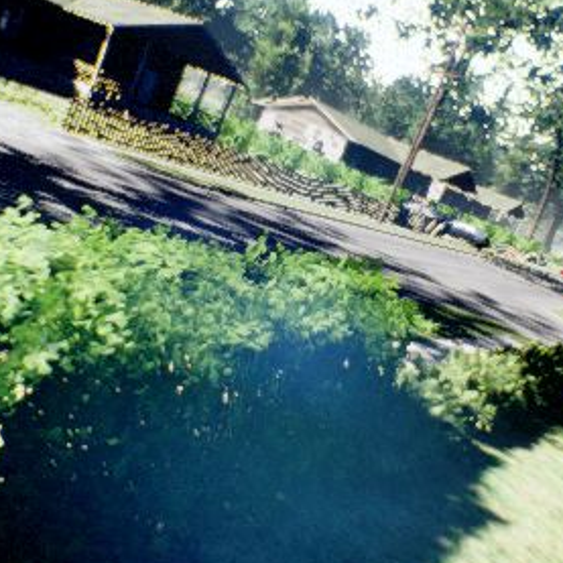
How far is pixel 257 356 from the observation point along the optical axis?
12.9ft

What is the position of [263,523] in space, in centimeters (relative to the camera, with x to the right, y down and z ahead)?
(-13, 180, 506)

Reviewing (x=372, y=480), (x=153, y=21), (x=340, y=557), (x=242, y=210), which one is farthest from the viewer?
(x=153, y=21)

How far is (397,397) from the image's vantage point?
19.6ft

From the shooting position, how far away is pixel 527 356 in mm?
10995

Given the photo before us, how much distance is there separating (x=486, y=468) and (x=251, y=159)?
2264cm

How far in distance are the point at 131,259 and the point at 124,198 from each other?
37.6ft

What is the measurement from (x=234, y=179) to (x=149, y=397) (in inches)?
992

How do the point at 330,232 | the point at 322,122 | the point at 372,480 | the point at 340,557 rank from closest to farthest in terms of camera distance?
the point at 340,557 → the point at 372,480 → the point at 330,232 → the point at 322,122

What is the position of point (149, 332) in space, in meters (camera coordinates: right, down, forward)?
(-0.66, 0.24, 3.34)

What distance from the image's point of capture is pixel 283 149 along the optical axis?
46.7 meters

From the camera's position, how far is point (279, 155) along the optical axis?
152ft

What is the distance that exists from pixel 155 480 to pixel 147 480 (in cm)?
17

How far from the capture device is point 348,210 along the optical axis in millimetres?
37090

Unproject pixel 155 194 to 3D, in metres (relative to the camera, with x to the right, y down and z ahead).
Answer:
(-3.27, -2.34, 16.98)

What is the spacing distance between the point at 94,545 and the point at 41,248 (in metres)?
1.53

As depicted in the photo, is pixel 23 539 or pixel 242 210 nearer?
pixel 23 539

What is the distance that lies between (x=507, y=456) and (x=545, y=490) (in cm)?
71

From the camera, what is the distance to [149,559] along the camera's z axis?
3970 millimetres

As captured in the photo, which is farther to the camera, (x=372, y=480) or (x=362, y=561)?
(x=372, y=480)

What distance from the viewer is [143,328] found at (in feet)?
10.6

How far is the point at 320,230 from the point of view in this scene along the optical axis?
23685 mm

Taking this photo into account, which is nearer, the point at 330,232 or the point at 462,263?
the point at 330,232
